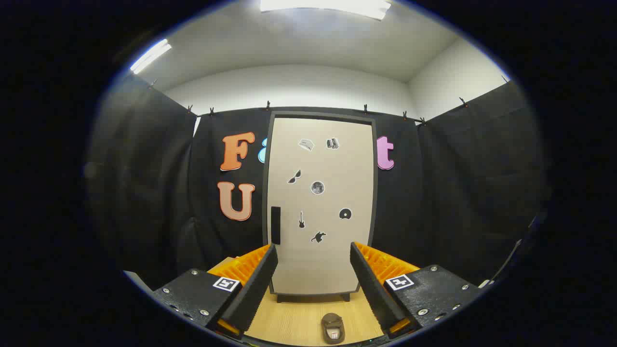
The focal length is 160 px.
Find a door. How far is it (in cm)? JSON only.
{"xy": [322, 260], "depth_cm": 50.2}
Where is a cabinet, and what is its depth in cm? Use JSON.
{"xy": [320, 207], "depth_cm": 50.3}
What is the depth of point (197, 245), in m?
0.916
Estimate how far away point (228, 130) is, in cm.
106.0
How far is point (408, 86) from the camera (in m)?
1.340
